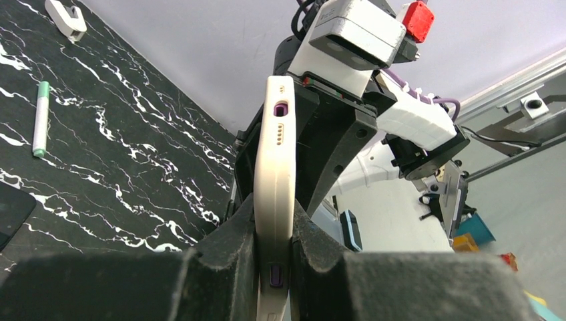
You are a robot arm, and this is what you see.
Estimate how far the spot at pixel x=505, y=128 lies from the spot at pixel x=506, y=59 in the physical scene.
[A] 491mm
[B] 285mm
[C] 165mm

C

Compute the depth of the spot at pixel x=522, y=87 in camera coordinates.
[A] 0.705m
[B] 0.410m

A

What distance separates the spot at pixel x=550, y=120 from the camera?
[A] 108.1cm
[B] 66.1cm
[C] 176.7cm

B

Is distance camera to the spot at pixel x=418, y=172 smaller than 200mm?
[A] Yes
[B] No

B

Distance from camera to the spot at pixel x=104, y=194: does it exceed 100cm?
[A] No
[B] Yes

A

